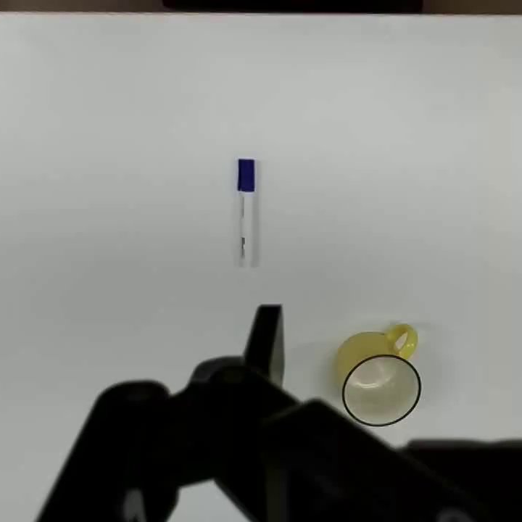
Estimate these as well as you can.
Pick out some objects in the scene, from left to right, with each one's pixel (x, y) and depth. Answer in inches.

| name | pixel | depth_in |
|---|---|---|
| blue and white marker | [246, 187] | 24.6 |
| yellow mug | [377, 381] | 27.7 |

